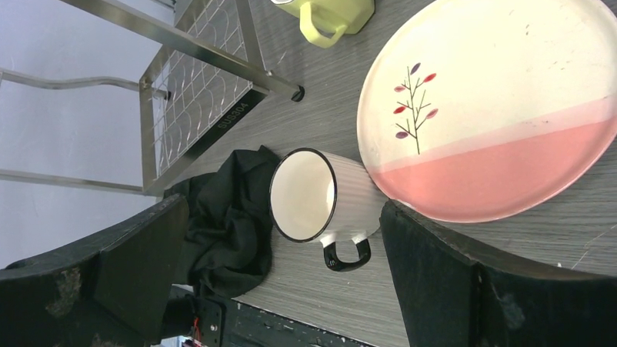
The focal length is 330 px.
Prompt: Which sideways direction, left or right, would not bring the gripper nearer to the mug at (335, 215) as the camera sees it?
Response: left

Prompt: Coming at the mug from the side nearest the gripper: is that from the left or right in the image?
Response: left

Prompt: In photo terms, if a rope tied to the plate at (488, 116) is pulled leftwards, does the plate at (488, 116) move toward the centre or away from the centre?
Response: toward the centre

